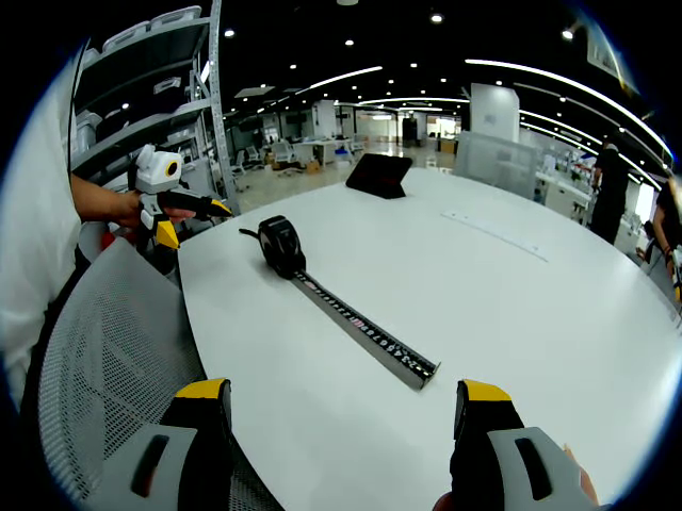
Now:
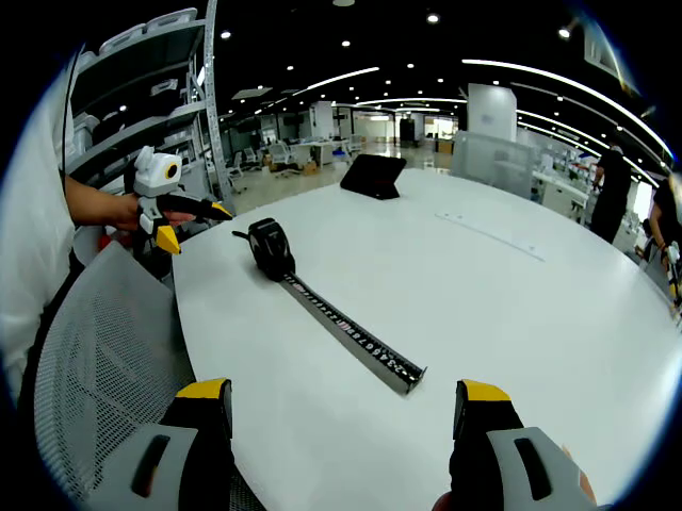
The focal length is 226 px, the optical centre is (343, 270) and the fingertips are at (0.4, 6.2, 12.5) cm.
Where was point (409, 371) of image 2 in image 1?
[423, 366]
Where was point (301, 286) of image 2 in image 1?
[312, 284]
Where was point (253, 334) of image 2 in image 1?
[263, 331]
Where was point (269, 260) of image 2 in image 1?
[279, 257]
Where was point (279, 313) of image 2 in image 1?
[288, 310]
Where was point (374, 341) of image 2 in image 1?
[388, 337]
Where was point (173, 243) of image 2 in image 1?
[172, 238]
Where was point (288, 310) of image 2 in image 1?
[297, 307]
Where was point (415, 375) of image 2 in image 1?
[429, 370]
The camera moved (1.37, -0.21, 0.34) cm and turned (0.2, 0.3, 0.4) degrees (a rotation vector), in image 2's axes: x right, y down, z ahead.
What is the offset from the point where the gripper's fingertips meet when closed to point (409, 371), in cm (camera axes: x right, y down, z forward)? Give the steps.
In image 1: (423, 366)
Lens distortion: too large to triangulate
Depth ≈ 18.9 cm
Right of the camera ≈ 6.1 cm
Down from the camera ≈ 9.3 cm
Offset = (right, down, depth) − fingertips = (6.1, 9.3, 18.9) − (0.4, 6.2, 12.5) = (5.7, 3.1, 6.4) cm
Between the fingers? no
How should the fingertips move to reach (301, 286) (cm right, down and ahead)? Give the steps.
In image 1: (312, 284)
Lens distortion: small
With the camera's turn undone = (312, 284) rotated by (-0.2, -0.3, -0.4) degrees = (311, 285)
Parallax in x = 311 − 301 = 10 px
Pixels from centre = 311 − 343 = -32 px
Depth = (focal length × move right − pixels from centre × move ahead) ÷ parallax = (226 × 1.37 − (-32) × 0.34) ÷ 10 = (309.62 − (-10.88)) ÷ 10 = 320.5 ÷ 10 = 32.0 cm
Right of the camera = (x − centre x) × depth ÷ focal length = (301 − 343) × 32.0 ÷ 226 = -5.9 cm
Down from the camera = (y − centre y) × depth ÷ focal length = (286 − 270) × 32.0 ÷ 226 = 2.3 cm
Offset = (right, down, depth) − fingertips = (-5.9, 2.3, 32.0) − (0.4, 6.2, 12.5) = (-6.3, -3.9, 19.5) cm
Between the fingers? no
